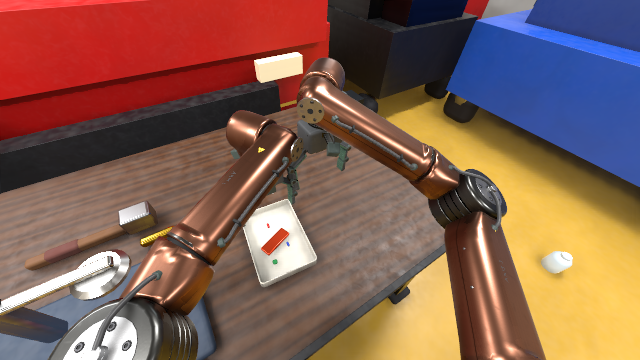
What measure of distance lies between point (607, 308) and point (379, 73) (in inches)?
91.07

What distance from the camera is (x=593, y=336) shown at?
1.358 meters

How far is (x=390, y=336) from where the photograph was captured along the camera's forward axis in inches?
52.25

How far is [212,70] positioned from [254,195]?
4.123 ft

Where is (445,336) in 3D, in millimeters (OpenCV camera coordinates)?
(703, 877, 1335)

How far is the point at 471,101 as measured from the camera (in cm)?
242.8

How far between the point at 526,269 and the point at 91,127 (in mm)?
2645

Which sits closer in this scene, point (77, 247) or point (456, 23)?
point (77, 247)

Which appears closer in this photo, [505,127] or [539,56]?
[539,56]

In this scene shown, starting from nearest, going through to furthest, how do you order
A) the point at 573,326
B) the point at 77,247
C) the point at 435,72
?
the point at 77,247 < the point at 573,326 < the point at 435,72

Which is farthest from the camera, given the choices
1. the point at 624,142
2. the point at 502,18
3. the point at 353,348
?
the point at 502,18

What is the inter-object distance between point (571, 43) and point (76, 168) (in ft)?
10.629

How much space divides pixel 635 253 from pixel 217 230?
2.833 metres

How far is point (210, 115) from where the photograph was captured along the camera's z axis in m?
1.327

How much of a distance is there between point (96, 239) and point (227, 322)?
512 mm

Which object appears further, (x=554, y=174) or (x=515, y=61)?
(x=554, y=174)

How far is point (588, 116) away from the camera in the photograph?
1767 mm

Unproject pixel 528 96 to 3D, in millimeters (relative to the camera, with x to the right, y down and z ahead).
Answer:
(1770, -709, 2022)

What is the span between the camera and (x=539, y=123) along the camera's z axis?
6.654ft

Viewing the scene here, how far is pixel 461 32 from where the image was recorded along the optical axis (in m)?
2.450

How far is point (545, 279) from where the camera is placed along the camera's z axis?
1.572m

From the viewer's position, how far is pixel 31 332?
1.423 ft

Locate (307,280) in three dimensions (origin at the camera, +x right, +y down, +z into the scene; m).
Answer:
(-0.038, 0.303, 0.718)
